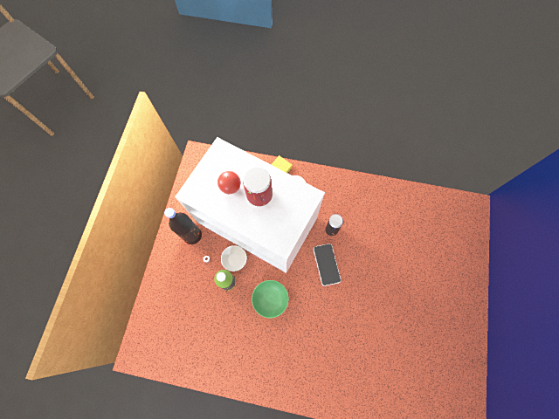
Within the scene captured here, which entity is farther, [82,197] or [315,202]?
[82,197]

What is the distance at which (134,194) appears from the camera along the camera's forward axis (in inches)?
53.19

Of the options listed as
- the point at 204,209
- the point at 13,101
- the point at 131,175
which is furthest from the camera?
the point at 13,101

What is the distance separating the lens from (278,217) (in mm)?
1130

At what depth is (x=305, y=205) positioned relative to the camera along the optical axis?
3.747 feet

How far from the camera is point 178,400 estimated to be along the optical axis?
1907 millimetres

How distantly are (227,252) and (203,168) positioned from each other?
0.367 m

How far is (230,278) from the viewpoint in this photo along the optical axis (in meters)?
1.244

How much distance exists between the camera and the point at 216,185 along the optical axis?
1169mm

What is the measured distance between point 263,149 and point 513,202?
4.990 ft

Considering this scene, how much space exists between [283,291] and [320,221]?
32.3cm

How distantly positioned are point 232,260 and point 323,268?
358 mm

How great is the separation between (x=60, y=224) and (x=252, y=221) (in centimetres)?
172.3

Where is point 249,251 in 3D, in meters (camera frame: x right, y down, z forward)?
(-0.120, 0.168, 1.383)

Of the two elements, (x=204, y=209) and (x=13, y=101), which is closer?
(x=204, y=209)

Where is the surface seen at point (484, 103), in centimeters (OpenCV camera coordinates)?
(145.9, -75.6, 248.5)

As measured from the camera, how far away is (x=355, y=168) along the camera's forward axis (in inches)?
92.01

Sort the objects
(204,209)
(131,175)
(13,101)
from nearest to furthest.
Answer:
(204,209) < (131,175) < (13,101)

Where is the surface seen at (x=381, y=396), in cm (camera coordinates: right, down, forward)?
(35.6, 65.6, 122.1)

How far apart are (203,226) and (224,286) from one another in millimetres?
301

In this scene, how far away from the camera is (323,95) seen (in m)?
2.523

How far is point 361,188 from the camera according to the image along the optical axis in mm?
1471
